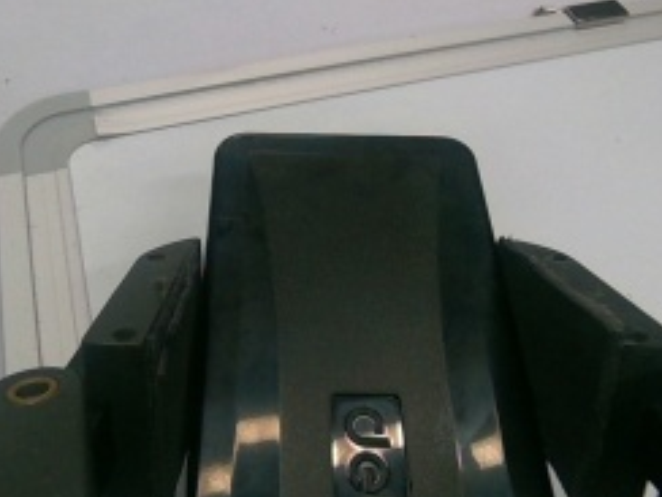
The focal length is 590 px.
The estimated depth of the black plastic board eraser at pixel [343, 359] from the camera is 82 mm.
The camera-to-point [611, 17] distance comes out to 186 mm.
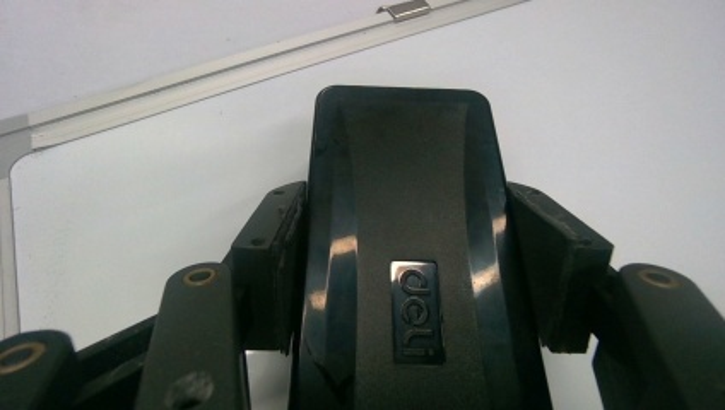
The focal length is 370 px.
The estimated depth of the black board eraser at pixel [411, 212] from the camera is 86 mm.
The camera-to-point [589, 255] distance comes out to 67 mm.
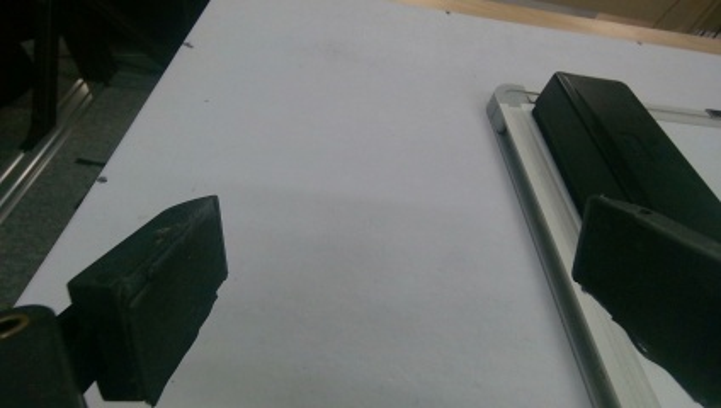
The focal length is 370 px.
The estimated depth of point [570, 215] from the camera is 186 mm.
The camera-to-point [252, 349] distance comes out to 133 mm.
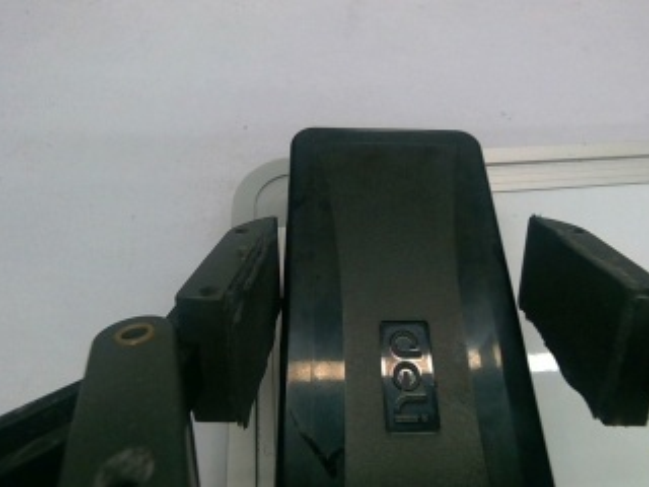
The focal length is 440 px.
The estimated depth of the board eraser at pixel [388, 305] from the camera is 81 mm.
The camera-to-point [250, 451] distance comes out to 105 mm.
